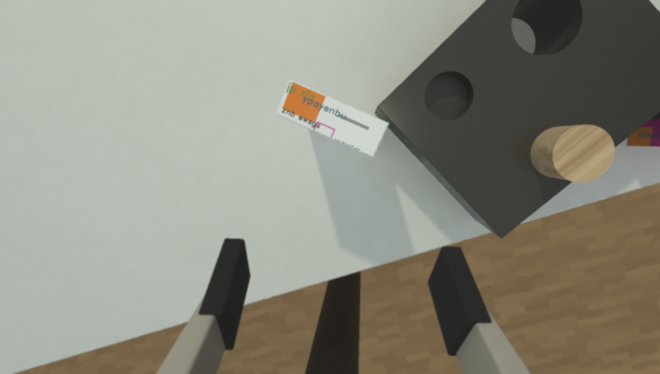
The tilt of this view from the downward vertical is 10°.
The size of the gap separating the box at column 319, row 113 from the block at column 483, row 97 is 0.007 m.
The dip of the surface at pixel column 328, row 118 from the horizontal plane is 0°.
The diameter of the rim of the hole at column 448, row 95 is 0.038 m.
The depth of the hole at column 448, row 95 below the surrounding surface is 0.016 m.
